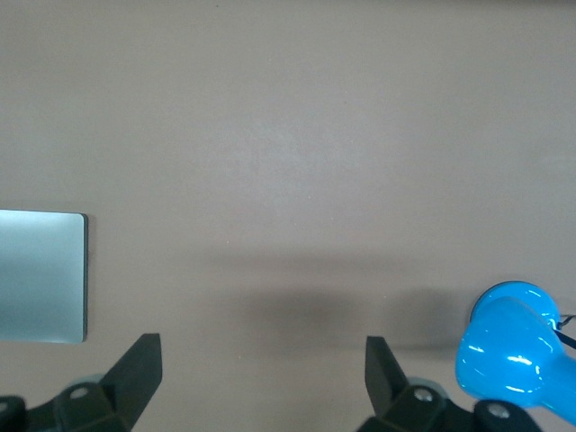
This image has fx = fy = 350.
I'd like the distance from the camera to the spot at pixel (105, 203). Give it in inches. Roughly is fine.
Approximately 22 inches
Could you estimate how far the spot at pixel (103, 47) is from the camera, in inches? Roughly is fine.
Approximately 21 inches
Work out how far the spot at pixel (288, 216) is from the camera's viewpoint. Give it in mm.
Approximately 553 millimeters
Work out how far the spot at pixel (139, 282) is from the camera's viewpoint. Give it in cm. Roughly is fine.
Approximately 56 centimeters
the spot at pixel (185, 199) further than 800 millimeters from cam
No
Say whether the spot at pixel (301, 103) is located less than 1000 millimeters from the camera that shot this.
Yes
